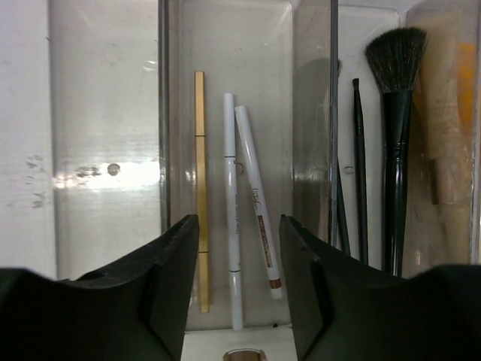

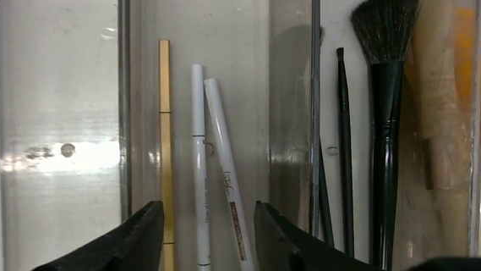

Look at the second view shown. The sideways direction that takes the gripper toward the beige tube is right.
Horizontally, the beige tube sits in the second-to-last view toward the right.
